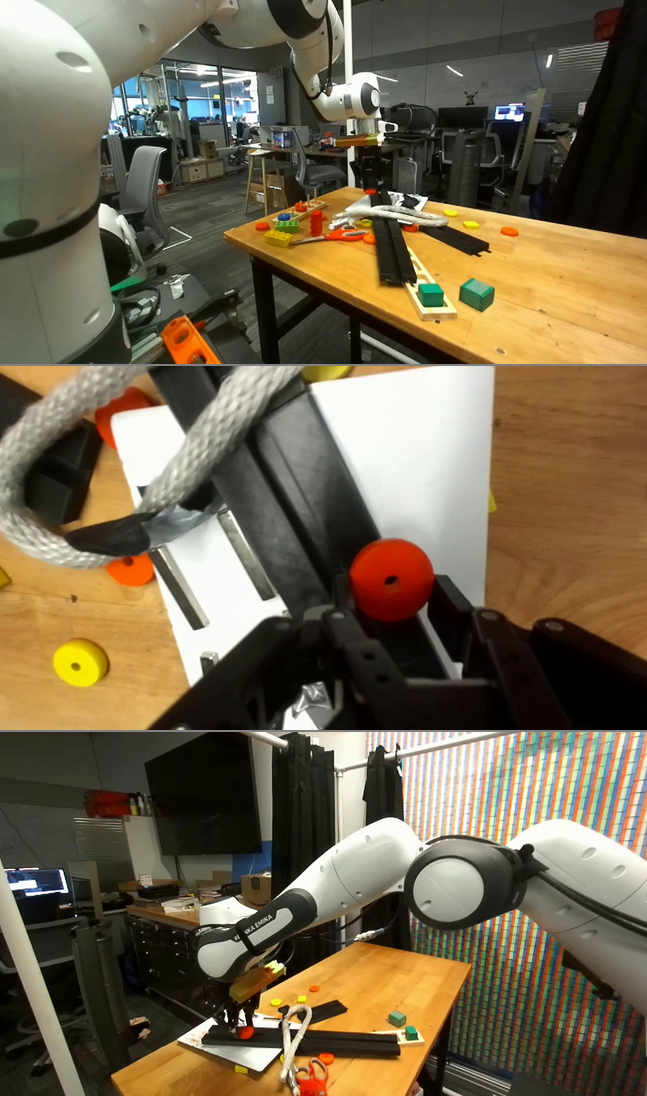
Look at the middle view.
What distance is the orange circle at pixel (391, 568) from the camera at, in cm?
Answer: 15.5 centimeters
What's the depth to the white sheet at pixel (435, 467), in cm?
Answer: 19.5 centimeters
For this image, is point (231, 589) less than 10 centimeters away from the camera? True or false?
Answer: false
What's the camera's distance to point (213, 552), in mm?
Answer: 229 millimeters
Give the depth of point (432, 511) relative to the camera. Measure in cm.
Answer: 20.4 centimeters
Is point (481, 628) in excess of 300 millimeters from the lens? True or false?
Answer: false
